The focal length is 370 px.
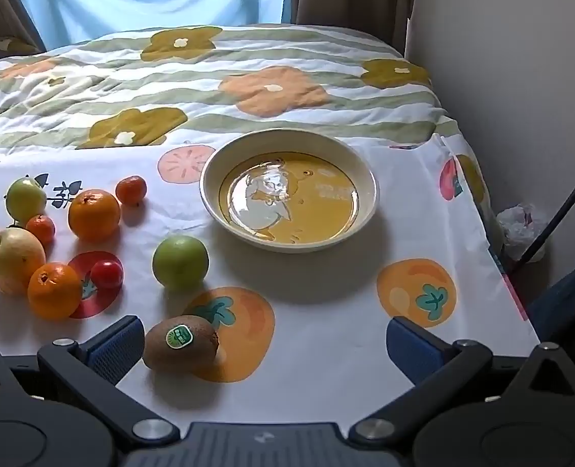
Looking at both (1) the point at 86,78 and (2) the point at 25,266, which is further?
(1) the point at 86,78

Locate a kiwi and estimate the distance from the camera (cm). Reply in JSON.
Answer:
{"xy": [181, 342], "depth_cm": 28.6}

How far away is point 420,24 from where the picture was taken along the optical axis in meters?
1.276

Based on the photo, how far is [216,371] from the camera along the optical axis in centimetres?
30.6

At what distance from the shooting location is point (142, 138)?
2.679ft

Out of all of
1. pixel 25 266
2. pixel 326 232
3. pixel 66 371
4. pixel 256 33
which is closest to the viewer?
pixel 66 371

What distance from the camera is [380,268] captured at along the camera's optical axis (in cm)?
38.7

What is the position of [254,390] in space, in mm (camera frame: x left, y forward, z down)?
(27, 297, 131)

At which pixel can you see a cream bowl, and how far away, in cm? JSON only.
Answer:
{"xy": [364, 182], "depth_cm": 44.0}

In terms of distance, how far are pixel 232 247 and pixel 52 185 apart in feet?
0.926

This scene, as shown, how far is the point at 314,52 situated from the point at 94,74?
0.727 metres

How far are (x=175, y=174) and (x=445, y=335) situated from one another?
1.208 feet

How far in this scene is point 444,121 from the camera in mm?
882

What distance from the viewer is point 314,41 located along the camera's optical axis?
1187 millimetres

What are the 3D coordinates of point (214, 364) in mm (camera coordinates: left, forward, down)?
(62, 310, 114)

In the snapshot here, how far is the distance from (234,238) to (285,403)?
0.184 m

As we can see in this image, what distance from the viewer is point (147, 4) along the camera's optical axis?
1386 mm

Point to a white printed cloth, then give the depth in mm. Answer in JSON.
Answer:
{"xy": [308, 365], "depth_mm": 316}

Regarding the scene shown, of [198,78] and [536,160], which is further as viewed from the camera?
[198,78]

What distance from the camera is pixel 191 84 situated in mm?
982
